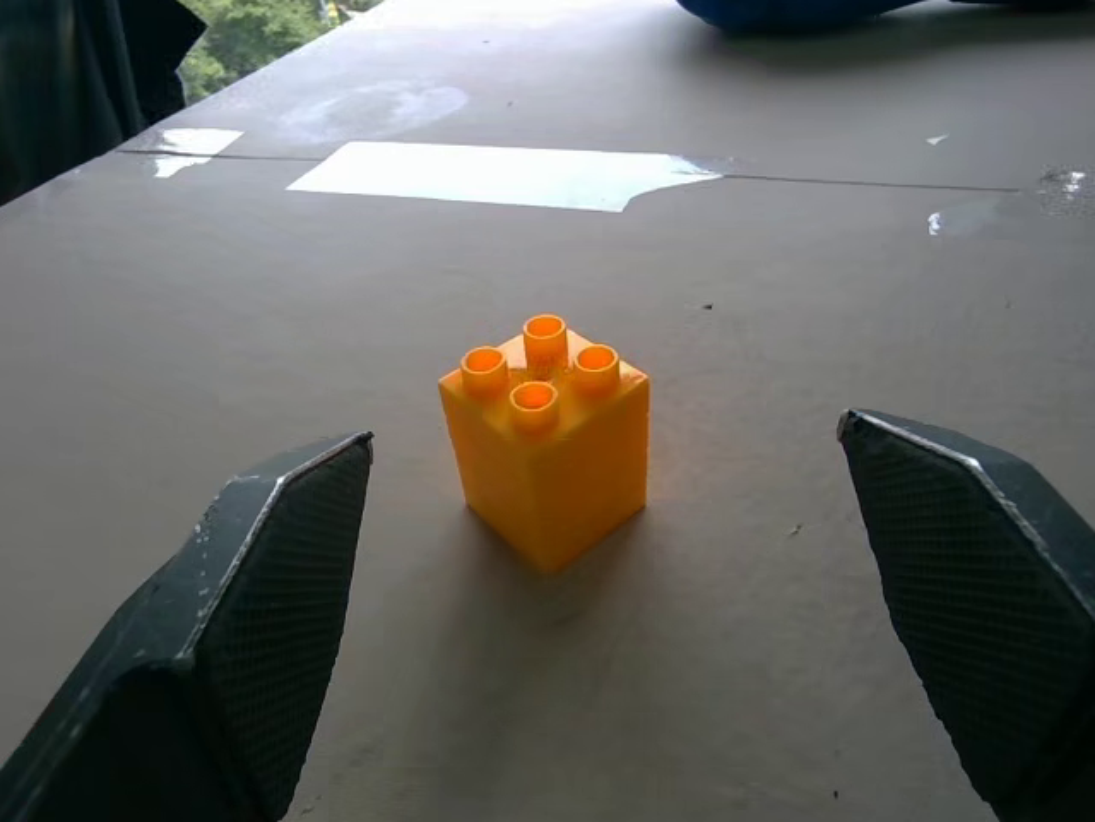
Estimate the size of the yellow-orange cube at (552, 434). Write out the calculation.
Physical span ≈ 5.1 cm
Endpoints: (484, 347), (622, 522)
Span in the image = sqrt((622 - 484)^2 + (522 - 347)^2) = 223 px
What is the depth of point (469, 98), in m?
0.432
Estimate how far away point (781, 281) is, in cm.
23.9
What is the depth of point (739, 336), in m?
0.214
